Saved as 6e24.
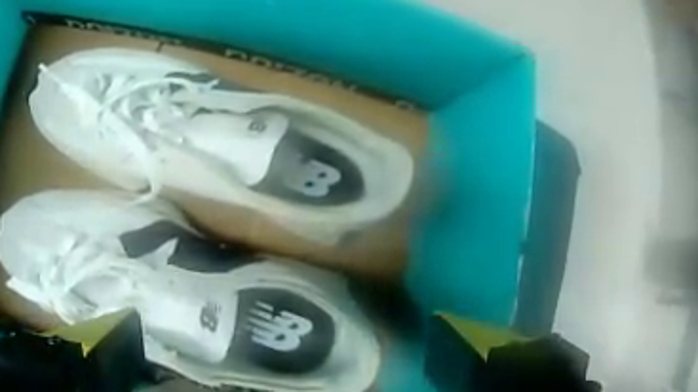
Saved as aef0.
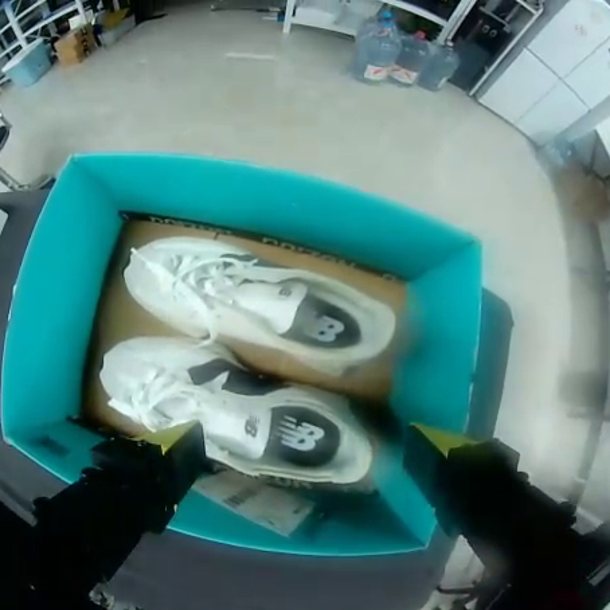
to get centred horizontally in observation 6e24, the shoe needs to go right.
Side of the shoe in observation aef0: left.
